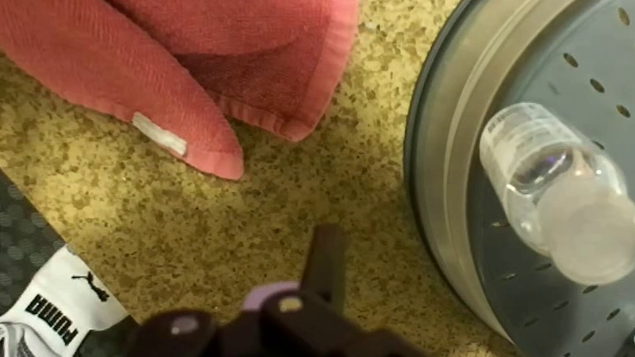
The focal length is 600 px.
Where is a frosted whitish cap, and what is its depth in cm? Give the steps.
Location: (595, 236)
Endpoints: (567, 276), (611, 189)
Size in pixels = √((611 - 567)² + (276 - 189)²) = 97 px
Actual size ≈ 2.4 cm
Distance = focal length × actual size / size in pixels = 600 × 2.4 / 97 = 14.8 cm
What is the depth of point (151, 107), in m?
0.28
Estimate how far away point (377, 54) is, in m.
0.31
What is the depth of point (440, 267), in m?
0.33
